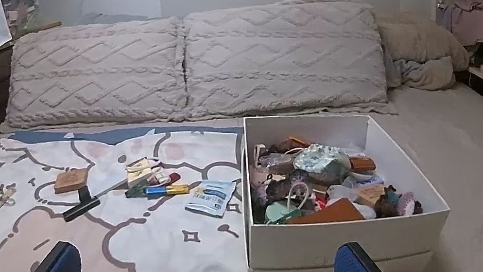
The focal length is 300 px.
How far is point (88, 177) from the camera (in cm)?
63.7
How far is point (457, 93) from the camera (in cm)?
88.7
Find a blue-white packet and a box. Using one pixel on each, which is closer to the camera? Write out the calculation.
Blue-white packet: pixel (210, 197), depth ≈ 52.7 cm
Box: pixel (285, 257), depth ≈ 32.4 cm
Compare the depths: 32.4 < 52.7
Closer to the camera: box
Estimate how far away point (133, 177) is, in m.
0.575
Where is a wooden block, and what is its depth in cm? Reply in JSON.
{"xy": [73, 180], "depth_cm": 61.1}
